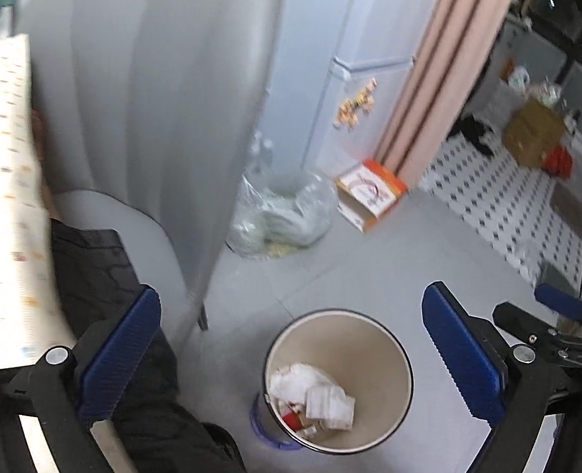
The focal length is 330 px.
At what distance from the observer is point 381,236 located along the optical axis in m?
1.232

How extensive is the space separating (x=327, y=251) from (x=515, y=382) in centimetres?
107.3

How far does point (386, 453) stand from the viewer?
2.459 ft

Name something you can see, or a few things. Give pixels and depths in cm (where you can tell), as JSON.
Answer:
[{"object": "grey floor", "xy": [376, 274], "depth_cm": 111.9}, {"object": "grey chair", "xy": [167, 74], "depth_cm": 37.1}, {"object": "round bin", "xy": [337, 379], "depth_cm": 66.7}, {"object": "small red scrap", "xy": [291, 419]}]

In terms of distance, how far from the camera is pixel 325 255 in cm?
112.4

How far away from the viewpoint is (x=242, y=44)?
28.6 cm

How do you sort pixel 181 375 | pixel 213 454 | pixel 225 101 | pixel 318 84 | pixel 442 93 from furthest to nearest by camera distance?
pixel 442 93 > pixel 318 84 > pixel 181 375 > pixel 225 101 > pixel 213 454

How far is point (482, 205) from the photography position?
1.518m

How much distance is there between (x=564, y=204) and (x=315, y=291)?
2.131 metres

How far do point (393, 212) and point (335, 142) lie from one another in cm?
47.1

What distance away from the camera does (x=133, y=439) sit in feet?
0.700

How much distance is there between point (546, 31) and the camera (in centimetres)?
162.7

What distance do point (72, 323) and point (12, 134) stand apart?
0.673ft

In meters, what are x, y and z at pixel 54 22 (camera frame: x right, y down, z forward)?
(-0.371, -0.314, 0.331)

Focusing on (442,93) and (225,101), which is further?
(442,93)

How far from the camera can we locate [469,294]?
3.758 feet

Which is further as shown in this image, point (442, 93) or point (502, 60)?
point (502, 60)

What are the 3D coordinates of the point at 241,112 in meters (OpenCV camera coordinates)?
(-0.048, -0.120, 0.304)
